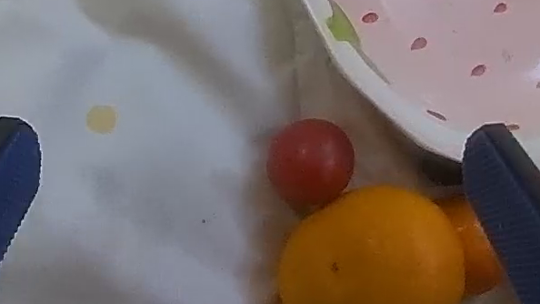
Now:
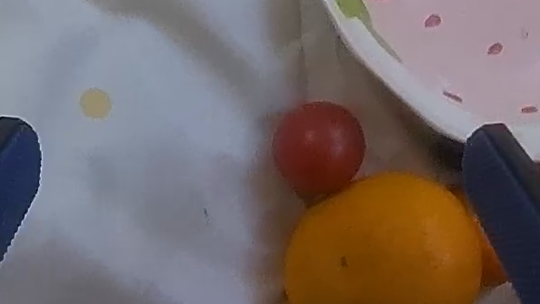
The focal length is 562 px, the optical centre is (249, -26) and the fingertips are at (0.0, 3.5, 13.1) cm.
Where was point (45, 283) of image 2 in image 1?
[48, 288]
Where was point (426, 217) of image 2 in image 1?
[414, 226]
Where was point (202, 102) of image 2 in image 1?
[201, 118]
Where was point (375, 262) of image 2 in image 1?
[366, 267]
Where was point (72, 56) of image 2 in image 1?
[79, 74]
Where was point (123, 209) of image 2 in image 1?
[125, 219]
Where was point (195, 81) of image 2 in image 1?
[194, 99]
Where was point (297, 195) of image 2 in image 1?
[290, 206]
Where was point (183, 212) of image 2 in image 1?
[182, 222]
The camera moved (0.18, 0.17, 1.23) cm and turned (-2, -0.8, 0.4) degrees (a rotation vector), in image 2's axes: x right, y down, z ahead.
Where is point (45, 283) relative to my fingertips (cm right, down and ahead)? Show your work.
In image 1: (48, 288)
Lens distortion: too large to triangulate
Estimated depth ≈ 14.3 cm
Right of the camera ≈ -6.2 cm
Down from the camera ≈ 9.3 cm
Offset = (right, down, depth) - fingertips = (-6.2, 9.3, 14.3) - (0.0, 3.5, 13.1) = (-6.2, 5.8, 1.2) cm
Is that point where the fingertips would close? no
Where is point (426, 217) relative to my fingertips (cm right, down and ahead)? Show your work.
In image 1: (414, 226)
Lens distortion: too large to triangulate
Estimated depth ≈ 14.9 cm
Right of the camera ≈ 5.2 cm
Down from the camera ≈ 7.2 cm
Offset = (right, down, depth) - fingertips = (5.2, 7.2, 14.9) - (0.0, 3.5, 13.1) = (5.2, 3.7, 1.8) cm
Is that point where the fingertips would close? no
